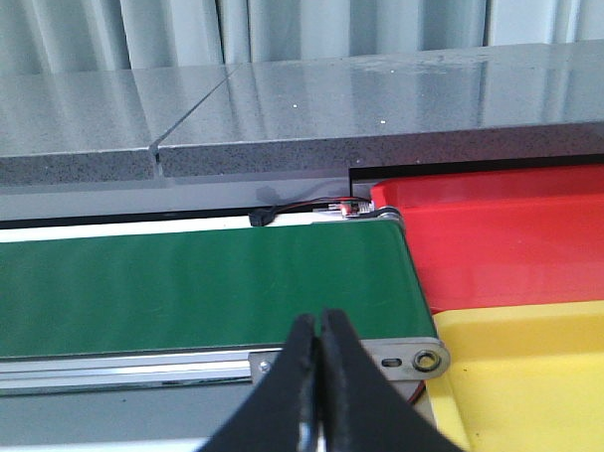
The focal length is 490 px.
The red tray seen at (522, 235) sits on which side of the fingers, left or right?
The answer is right.
For the yellow tray seen at (535, 389), what's the left/right correction for the gripper?
For the yellow tray seen at (535, 389): 14.0 cm to the right.
how far till the fingertips are even with the red tray seen at (522, 235)
About 36.1 cm along the axis.
